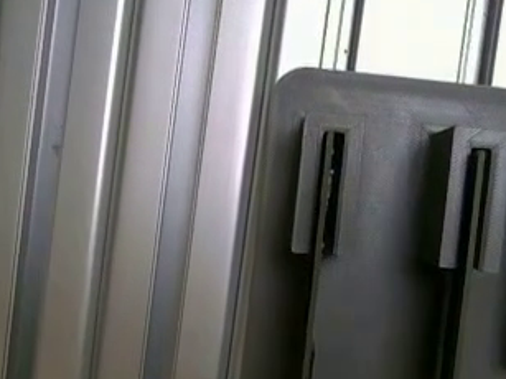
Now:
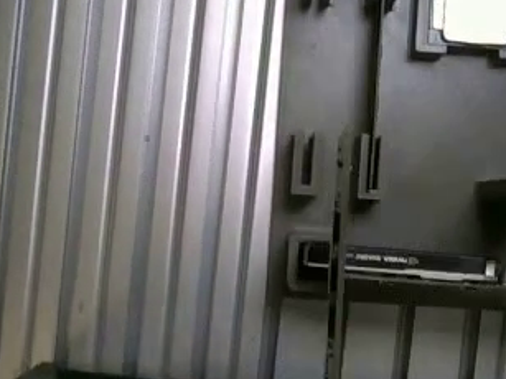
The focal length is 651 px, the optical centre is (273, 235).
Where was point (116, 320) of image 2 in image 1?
out of view
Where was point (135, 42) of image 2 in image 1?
out of view
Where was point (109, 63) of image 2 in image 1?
out of view
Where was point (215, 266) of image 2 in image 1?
out of view
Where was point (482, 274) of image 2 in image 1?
out of view
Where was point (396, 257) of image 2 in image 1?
out of view
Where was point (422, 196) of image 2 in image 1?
out of view
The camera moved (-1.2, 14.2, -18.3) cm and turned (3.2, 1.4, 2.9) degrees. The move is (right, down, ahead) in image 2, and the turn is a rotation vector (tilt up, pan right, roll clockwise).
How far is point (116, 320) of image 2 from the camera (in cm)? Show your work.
Match in image 1: out of view, so can't triangulate
Depth ≈ 37.2 cm
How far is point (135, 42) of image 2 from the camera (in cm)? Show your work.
Match in image 1: out of view, so can't triangulate
Depth ≈ 37.1 cm
